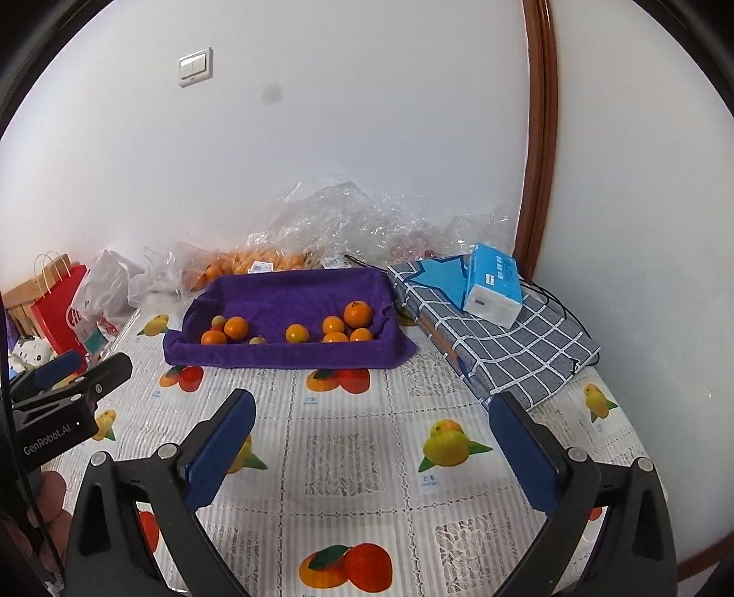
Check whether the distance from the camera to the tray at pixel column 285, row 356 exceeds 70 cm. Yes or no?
No

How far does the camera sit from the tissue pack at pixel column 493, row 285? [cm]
Roughly 40.2 cm

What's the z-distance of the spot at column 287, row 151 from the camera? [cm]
Roughly 52.8 cm

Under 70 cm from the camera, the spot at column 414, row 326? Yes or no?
Yes

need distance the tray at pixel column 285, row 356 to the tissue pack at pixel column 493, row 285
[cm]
Roughly 32.2 cm

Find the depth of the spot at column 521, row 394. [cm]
Roughly 29.7 cm

